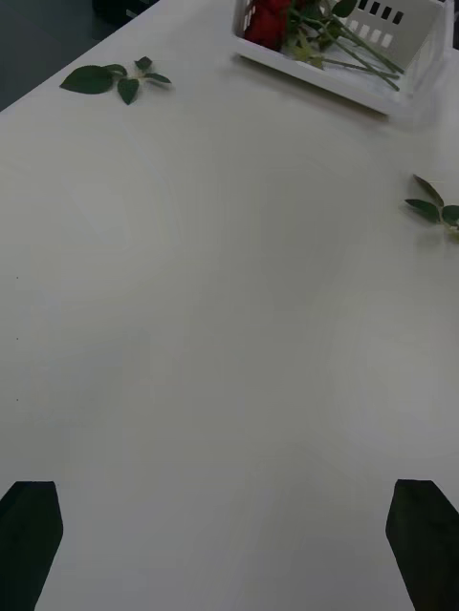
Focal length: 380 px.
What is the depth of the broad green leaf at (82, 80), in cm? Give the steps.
True size: about 6.8 cm
Opposite edges: (64, 80), (112, 80)
Size in pixels = 112 - 64 = 48 px
Depth = focal length * true size / size in pixels = 380 * 6.8 / 48 = 53.8 cm
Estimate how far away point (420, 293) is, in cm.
47.3
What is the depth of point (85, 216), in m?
0.432
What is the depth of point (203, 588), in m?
0.280
